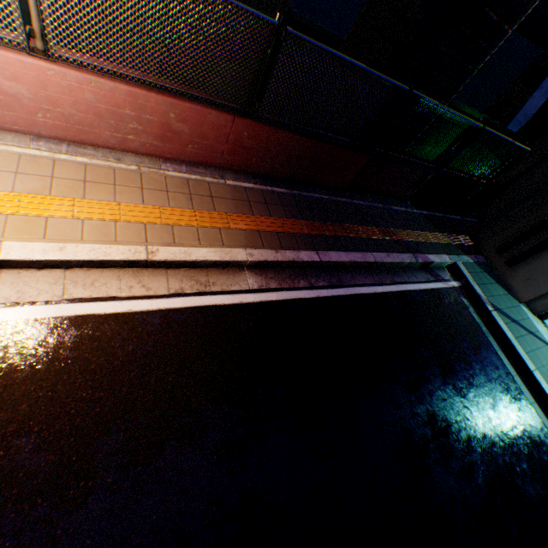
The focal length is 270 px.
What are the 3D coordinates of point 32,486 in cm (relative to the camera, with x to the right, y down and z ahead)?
(-192, 170, 219)

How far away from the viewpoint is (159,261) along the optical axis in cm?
352

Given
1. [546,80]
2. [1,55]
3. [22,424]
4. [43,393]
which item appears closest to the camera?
[22,424]

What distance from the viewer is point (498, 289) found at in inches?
281

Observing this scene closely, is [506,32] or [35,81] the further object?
[506,32]

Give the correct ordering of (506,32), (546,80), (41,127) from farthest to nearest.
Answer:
(546,80) > (506,32) > (41,127)

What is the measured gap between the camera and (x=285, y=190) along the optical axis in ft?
18.1

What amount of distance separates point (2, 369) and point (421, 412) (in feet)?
17.0

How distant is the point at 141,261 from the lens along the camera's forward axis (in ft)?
11.2

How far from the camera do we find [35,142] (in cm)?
364

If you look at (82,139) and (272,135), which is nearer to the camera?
(82,139)

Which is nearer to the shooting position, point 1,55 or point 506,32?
point 1,55

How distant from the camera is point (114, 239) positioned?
11.1 feet

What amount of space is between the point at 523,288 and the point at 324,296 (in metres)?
6.12

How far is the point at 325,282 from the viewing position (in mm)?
4848

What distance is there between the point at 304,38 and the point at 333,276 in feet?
11.4

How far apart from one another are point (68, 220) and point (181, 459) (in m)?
2.96

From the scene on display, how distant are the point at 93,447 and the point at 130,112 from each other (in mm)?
3986

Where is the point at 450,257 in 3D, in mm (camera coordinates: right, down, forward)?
(4512, -426, 6992)

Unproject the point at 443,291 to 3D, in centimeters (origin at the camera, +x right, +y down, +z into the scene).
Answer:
(392, 41, 636)

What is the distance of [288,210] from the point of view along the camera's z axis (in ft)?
17.1

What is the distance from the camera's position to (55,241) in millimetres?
3084

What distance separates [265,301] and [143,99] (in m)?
3.21
